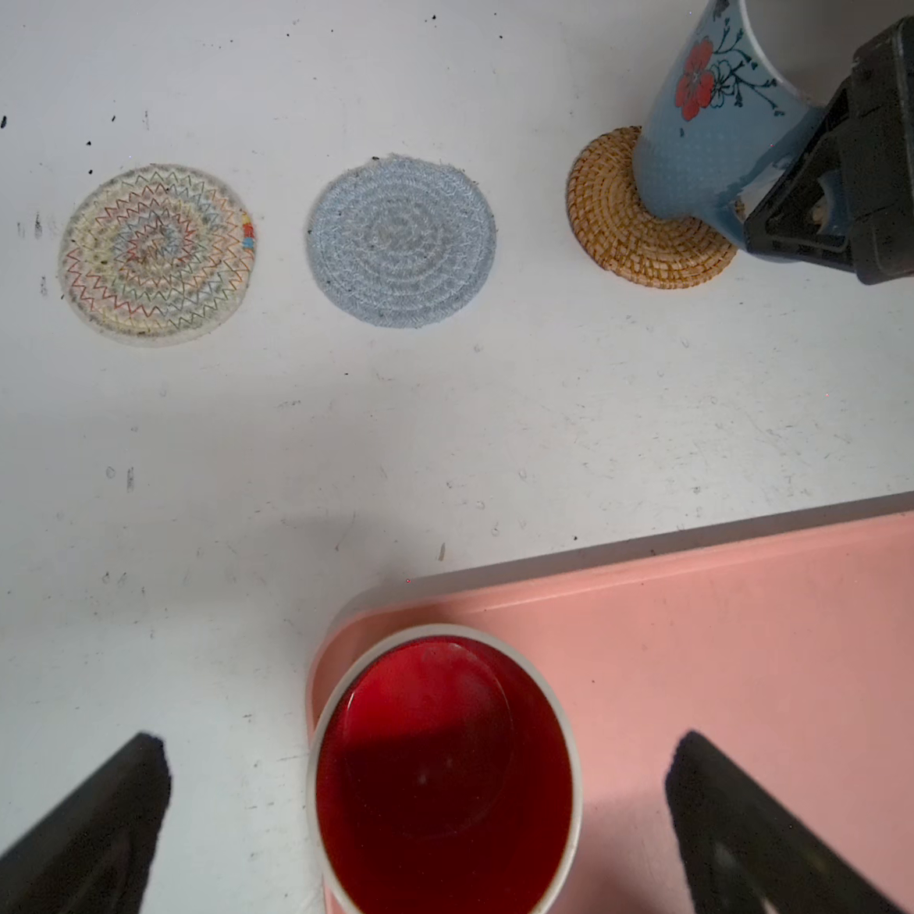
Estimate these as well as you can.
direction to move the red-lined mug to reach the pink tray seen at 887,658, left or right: right
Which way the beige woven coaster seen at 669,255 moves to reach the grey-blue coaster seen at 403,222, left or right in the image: left.
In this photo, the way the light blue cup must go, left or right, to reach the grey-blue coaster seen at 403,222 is left.
